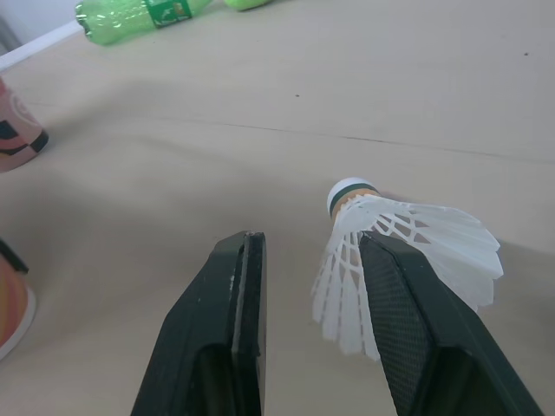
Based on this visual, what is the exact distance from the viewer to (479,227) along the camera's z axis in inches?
5.61

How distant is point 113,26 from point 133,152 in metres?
0.352

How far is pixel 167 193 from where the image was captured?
22.2cm

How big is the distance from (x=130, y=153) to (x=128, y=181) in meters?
0.041

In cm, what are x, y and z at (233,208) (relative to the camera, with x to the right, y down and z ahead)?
(-2.6, -0.1, 19.7)

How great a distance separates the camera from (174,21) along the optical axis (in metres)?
0.518

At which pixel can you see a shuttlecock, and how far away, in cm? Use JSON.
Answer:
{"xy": [455, 253], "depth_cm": 13.5}

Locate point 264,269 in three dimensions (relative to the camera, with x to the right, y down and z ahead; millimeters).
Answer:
(-3, 14, 79)

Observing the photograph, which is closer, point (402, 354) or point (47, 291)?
point (402, 354)

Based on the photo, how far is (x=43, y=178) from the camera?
280 mm

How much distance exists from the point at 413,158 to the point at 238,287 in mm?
159

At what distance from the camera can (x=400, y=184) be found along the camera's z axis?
181 millimetres

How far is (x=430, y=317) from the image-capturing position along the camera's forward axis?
0.197 ft

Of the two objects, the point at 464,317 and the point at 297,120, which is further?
the point at 297,120

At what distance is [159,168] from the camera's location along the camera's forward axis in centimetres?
24.7

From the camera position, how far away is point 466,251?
135mm

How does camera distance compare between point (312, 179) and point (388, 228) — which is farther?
point (312, 179)

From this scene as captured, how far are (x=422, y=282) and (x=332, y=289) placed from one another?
73 mm
